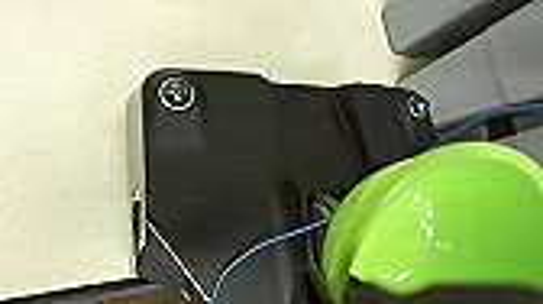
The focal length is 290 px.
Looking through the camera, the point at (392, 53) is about 1.090 m away.
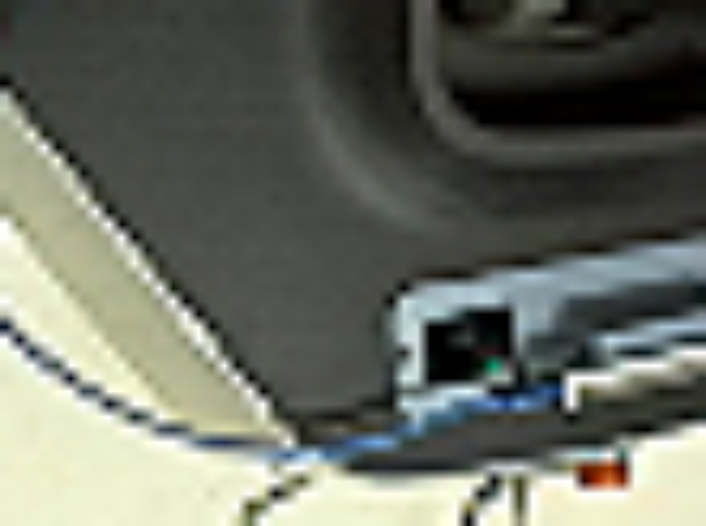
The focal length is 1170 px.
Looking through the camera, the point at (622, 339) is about 0.469 m away.
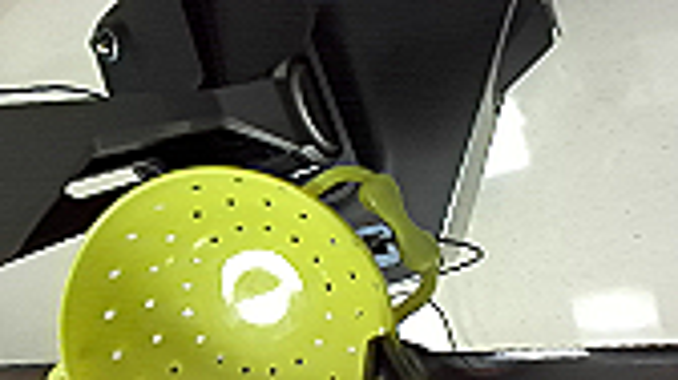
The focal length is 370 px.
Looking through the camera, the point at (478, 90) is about 0.374 m away.
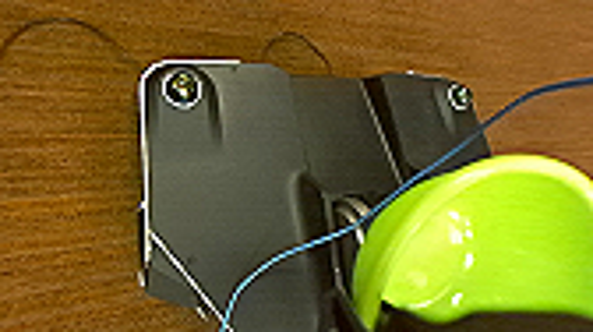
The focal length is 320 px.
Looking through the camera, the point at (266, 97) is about 0.511 m away.
